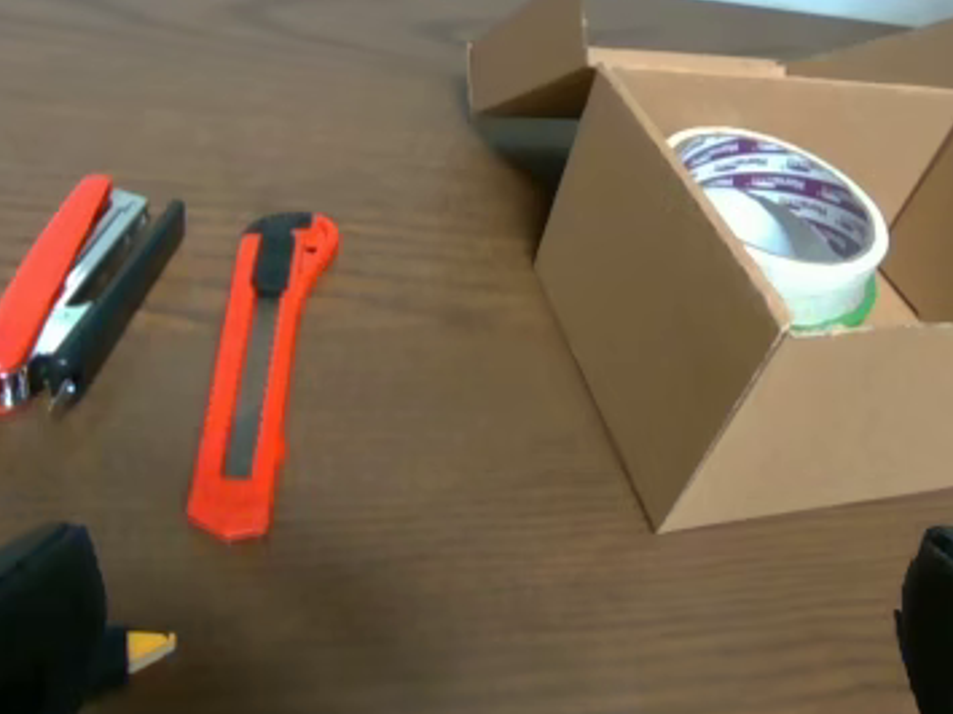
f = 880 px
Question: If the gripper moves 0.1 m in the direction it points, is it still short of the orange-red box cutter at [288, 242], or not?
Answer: yes

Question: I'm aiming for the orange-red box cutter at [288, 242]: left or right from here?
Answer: Hmm, left.

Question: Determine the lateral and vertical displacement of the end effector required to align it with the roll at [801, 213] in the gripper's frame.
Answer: Aligning the claw with the roll at [801, 213] in the gripper's frame takes 0.118 m to the right and 0.058 m down.

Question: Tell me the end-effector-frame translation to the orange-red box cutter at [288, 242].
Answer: Go 0.081 m to the left, 0.069 m down and 0.239 m forward.

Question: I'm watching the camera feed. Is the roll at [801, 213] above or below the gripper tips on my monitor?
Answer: The roll at [801, 213] appears above the gripper tips in the image.

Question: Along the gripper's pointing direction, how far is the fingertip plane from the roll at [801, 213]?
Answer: Approximately 0.243 m.

